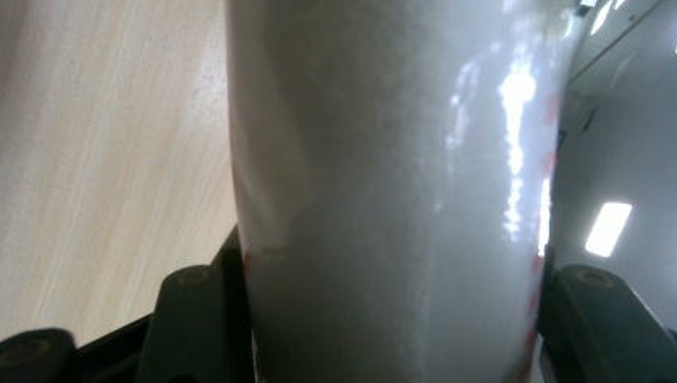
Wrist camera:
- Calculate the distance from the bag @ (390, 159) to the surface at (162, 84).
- around 7.2 inches
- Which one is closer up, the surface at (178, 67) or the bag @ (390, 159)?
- the bag @ (390, 159)
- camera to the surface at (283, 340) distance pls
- around 2.6 inches
